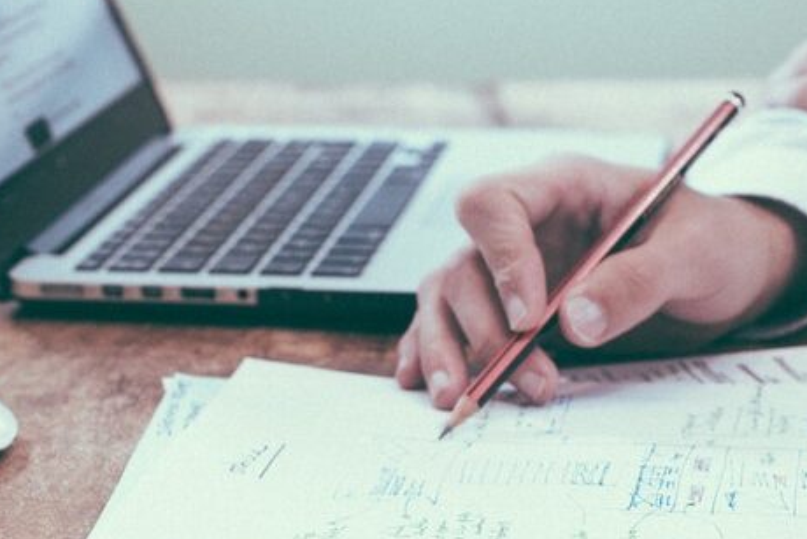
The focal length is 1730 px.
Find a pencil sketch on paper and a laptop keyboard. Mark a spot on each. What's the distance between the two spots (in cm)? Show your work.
Pencil sketch on paper: pixel (621, 478), depth ≈ 49.8 cm
Laptop keyboard: pixel (269, 211), depth ≈ 70.4 cm
Difference in the image plane ≈ 15.9 cm
Depth difference = 70.4 - 49.8 = 20.6 cm
Straight-line distance = √(difference in the image plane² + depth difference²) = √(15.9² + 20.6²) = 26.0 cm
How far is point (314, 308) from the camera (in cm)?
63.2
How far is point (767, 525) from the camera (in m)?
0.47
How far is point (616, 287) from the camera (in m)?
0.56
